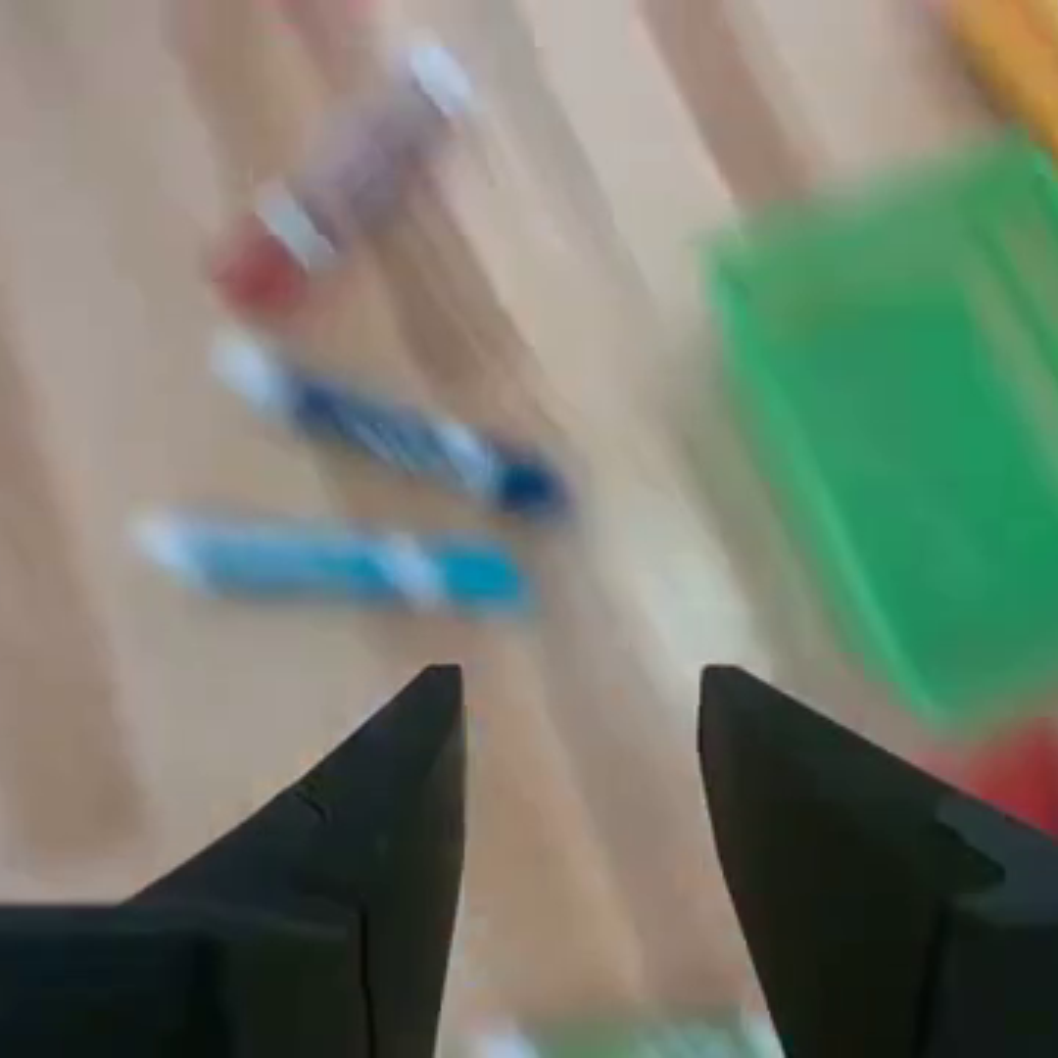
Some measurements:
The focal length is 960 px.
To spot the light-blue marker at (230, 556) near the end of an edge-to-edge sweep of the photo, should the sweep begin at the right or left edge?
Right.

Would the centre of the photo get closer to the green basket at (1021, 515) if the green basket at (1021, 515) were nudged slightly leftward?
Yes.

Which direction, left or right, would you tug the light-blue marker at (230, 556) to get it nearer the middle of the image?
Right.

